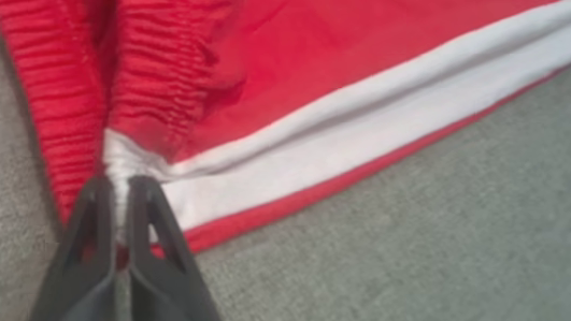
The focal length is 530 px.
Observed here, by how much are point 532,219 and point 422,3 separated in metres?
0.079

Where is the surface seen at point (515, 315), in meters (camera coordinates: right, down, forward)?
(0.063, 0.044, 0.172)

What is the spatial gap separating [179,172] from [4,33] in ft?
0.162

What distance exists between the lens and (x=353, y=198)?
151mm

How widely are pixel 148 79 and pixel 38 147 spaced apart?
0.027 metres

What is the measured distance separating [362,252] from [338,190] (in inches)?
0.66

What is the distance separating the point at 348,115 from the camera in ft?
0.506

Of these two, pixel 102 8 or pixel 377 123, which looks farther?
pixel 377 123

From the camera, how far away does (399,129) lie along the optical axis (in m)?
0.168

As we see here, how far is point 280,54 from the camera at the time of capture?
0.499 ft

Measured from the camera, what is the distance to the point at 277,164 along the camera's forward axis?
135mm

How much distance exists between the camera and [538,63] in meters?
0.223

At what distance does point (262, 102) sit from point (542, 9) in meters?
0.136

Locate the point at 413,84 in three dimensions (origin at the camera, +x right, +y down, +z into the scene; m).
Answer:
(0.036, -0.023, 0.172)

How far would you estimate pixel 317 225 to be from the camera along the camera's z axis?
13.9cm

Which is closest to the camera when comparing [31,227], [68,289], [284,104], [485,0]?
[68,289]

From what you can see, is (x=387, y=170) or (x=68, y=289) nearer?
(x=68, y=289)

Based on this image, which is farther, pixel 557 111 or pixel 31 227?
pixel 557 111

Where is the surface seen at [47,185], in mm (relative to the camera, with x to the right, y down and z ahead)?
(-47, 5, 100)

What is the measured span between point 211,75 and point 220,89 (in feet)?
0.033

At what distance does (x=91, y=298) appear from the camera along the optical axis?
7.1 centimetres

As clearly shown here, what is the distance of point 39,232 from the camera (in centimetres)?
9.5

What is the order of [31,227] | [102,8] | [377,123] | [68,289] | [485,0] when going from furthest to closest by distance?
1. [485,0]
2. [377,123]
3. [102,8]
4. [31,227]
5. [68,289]
